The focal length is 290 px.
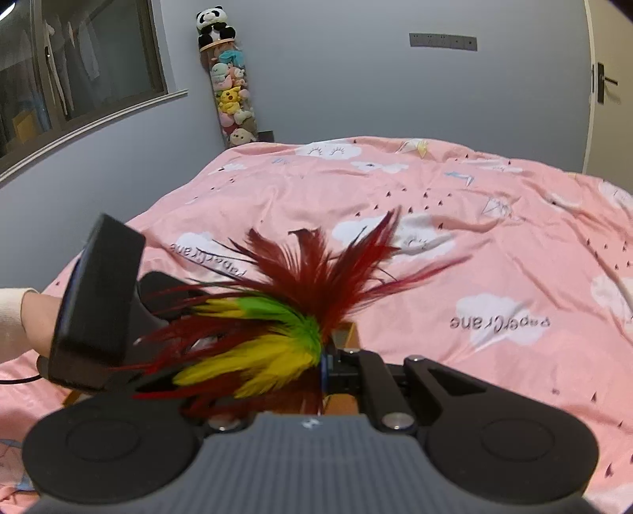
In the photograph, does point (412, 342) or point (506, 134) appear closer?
point (412, 342)

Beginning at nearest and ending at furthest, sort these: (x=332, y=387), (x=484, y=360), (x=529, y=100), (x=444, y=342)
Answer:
(x=332, y=387) < (x=484, y=360) < (x=444, y=342) < (x=529, y=100)

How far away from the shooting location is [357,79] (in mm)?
1628

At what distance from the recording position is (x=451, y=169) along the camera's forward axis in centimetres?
75.6

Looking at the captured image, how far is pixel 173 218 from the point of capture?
583 millimetres

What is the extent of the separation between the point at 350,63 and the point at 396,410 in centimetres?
203.3

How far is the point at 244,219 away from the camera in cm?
59.9

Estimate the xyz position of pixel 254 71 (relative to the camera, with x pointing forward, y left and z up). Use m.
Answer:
(1.800, 0.417, 1.424)

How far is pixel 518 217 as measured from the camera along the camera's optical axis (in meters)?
0.569

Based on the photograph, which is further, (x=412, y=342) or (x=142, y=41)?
(x=142, y=41)

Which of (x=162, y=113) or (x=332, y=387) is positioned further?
(x=162, y=113)

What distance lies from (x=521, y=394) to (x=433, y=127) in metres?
1.825

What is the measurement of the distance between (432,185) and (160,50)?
1.962 m

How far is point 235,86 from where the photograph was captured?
1.783 metres

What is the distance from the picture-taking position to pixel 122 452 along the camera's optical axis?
0.040 metres

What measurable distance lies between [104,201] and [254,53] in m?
1.434

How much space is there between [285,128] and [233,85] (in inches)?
20.47

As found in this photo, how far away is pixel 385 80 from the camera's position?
1.566 meters

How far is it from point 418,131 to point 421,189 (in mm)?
1347

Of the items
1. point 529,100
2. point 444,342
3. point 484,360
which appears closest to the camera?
point 484,360

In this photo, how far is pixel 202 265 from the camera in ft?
1.755

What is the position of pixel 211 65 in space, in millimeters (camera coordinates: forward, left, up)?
(1691, 720, 1449)

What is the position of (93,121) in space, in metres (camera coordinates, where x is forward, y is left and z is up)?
(1.123, 1.165, 0.772)
